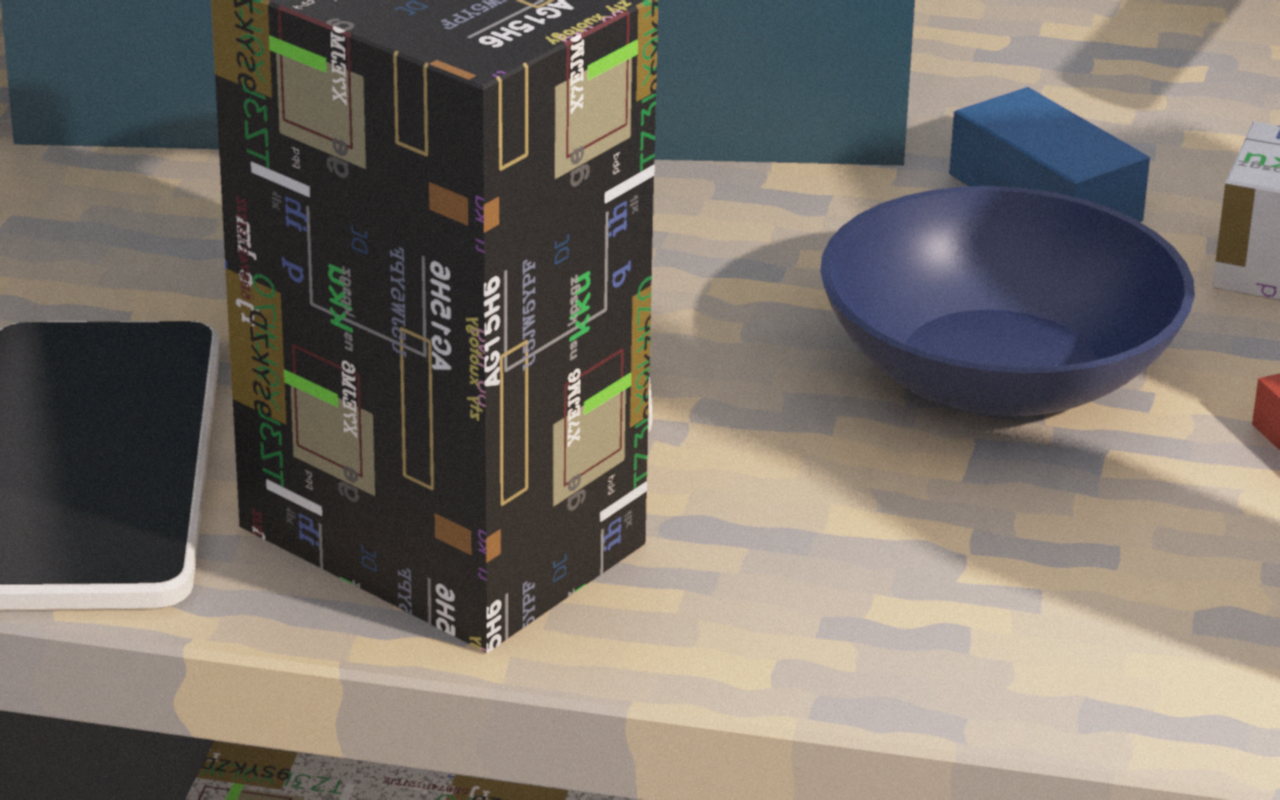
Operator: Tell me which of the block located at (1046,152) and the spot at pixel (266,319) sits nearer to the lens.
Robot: The spot at pixel (266,319).
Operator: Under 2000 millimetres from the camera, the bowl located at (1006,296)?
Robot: Yep.
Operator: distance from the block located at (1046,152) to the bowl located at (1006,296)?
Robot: Approx. 67 millimetres.
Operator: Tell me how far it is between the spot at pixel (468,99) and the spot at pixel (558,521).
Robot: Approx. 139 millimetres.
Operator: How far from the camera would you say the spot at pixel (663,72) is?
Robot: Approx. 1124 millimetres.
